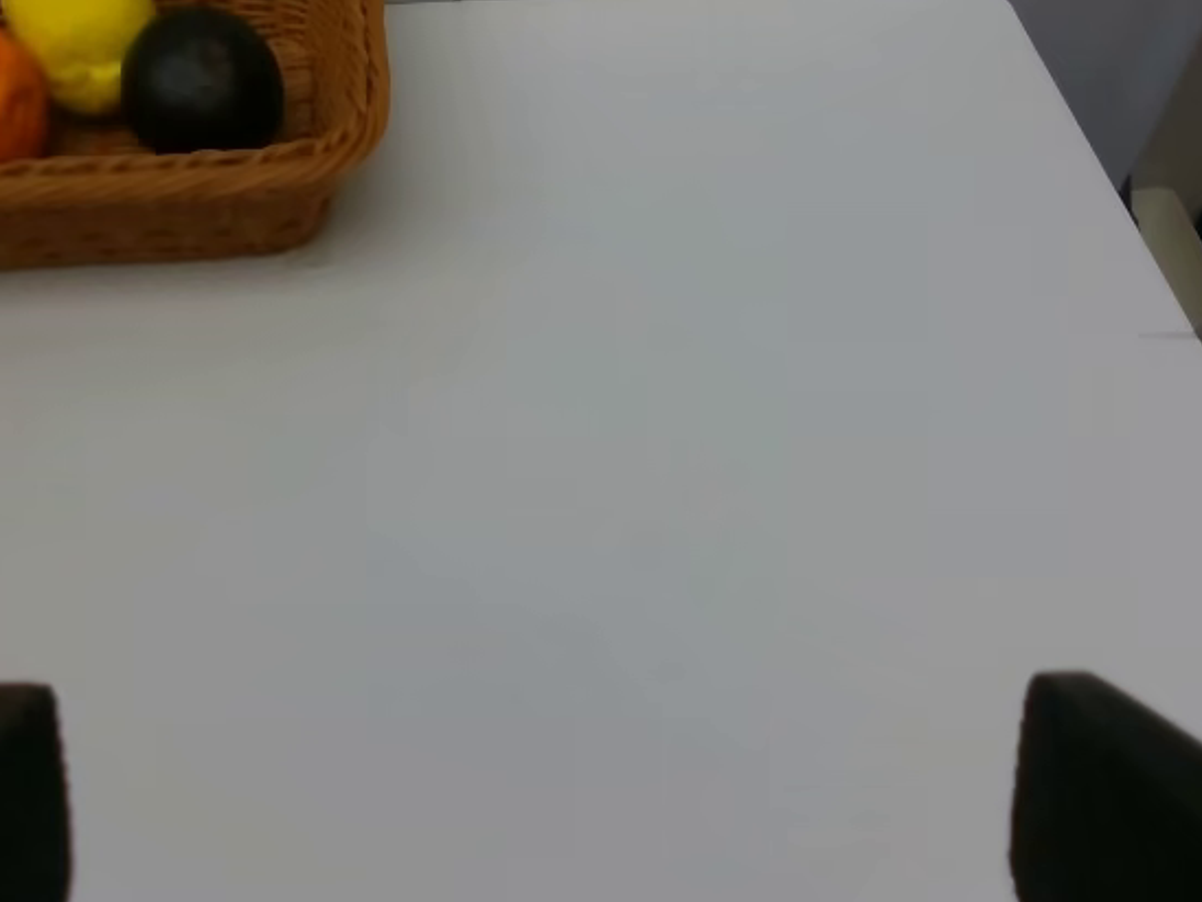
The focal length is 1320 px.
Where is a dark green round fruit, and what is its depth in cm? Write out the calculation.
Location: (202, 82)
Edge pixels: (123, 80), (281, 80)
Apparent size = 281 - 123 = 158 px
True size: about 6.1 cm
Depth = focal length * true size / apparent size = 1320 * 6.1 / 158 = 51.0 cm
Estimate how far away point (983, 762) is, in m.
0.386
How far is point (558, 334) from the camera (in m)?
0.503
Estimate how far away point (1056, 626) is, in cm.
41.6
